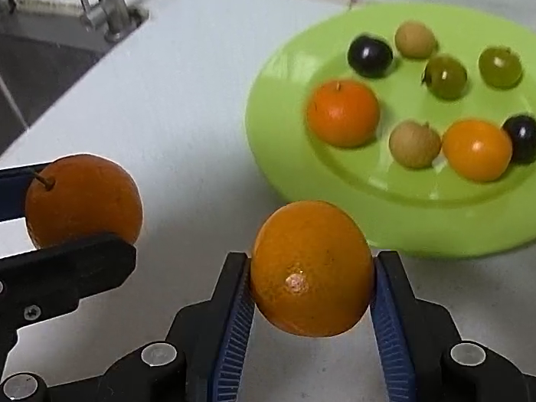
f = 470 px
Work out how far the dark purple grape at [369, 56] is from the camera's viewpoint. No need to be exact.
approximately 30cm
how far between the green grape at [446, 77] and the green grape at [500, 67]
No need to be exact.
approximately 4cm
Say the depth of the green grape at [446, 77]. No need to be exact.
approximately 28cm
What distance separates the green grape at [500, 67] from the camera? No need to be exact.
approximately 28cm
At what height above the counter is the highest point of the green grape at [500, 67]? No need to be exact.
approximately 3cm
